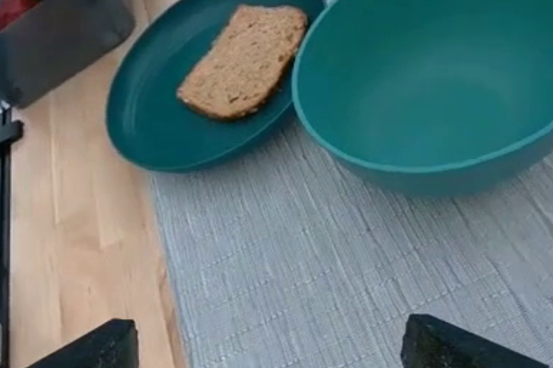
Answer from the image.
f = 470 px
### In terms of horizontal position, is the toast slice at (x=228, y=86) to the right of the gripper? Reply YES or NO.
NO

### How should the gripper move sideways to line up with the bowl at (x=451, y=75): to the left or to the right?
right

